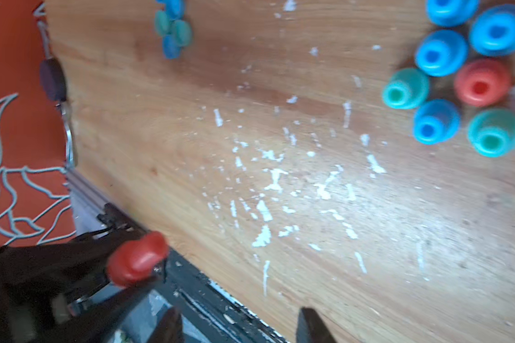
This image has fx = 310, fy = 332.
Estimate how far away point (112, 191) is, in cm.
60.0
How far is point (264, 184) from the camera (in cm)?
33.2
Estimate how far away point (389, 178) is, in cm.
24.2
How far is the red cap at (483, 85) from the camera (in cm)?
16.2
